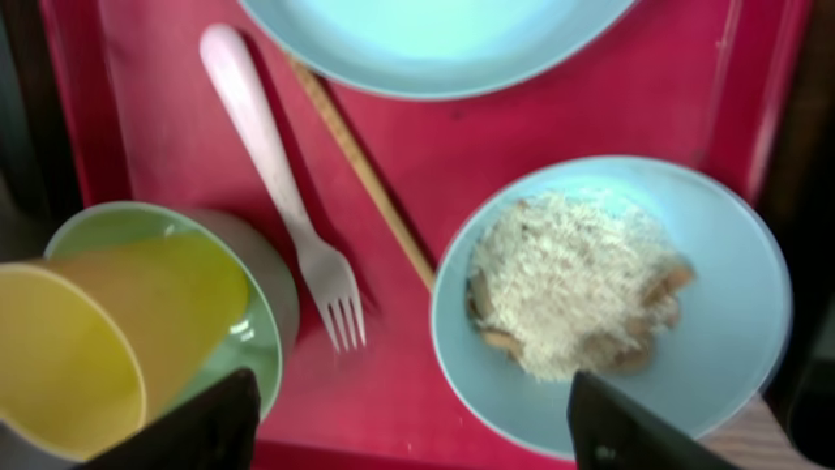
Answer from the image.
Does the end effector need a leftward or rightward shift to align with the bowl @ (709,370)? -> right
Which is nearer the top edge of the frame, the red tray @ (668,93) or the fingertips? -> the red tray @ (668,93)
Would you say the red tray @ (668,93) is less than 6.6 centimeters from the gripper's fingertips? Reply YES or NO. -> NO
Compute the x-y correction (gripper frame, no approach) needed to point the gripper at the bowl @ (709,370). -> right: 11.9 centimeters, then down: 4.9 centimeters
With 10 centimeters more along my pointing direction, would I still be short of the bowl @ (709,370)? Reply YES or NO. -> NO
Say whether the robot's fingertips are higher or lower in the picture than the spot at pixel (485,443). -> higher
